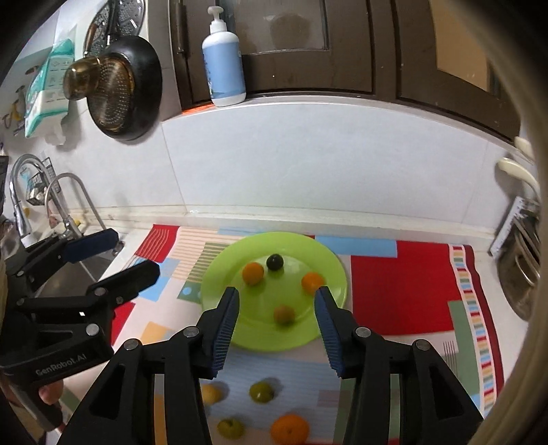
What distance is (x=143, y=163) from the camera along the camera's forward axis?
364 millimetres

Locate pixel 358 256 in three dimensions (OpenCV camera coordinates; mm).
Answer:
(141, 38, 348)

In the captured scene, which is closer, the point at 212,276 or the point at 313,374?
the point at 313,374

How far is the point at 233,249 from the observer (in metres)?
0.363

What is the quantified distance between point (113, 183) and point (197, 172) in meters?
0.284

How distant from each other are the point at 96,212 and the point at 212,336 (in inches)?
19.96

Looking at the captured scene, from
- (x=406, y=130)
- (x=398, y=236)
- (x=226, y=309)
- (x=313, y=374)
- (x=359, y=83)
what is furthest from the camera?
(x=398, y=236)

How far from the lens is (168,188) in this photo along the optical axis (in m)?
0.396

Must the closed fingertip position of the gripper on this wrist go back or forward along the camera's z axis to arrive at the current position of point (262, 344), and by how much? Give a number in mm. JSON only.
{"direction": "forward", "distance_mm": 104}

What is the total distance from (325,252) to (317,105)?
232 millimetres

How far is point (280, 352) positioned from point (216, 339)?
0.201m

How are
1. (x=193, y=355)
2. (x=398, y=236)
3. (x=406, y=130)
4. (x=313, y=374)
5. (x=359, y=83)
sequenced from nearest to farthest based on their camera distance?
(x=193, y=355) → (x=313, y=374) → (x=406, y=130) → (x=359, y=83) → (x=398, y=236)

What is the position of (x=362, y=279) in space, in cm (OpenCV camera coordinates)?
(13.6, 7.1, 31.4)

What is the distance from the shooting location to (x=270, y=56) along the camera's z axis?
260 millimetres

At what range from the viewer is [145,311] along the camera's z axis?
11.37 inches

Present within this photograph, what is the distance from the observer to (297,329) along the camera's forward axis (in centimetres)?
25.1

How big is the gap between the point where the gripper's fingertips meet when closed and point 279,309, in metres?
0.146

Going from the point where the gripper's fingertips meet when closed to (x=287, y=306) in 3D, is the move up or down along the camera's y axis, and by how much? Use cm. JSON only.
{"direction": "down", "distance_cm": 5.7}

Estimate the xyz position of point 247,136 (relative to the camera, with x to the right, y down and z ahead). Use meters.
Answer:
(-0.046, -0.155, 0.302)

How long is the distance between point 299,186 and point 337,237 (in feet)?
0.379

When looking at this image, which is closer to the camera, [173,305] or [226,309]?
[226,309]

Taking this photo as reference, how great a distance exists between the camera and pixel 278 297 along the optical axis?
0.983 ft

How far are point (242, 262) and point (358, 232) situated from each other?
21.2cm

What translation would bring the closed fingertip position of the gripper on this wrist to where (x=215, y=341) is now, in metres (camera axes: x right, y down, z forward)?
(-0.025, 0.005, -0.058)

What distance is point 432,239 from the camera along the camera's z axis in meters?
0.331

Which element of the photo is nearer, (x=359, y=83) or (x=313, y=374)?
(x=313, y=374)

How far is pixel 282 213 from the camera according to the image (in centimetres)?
38.5
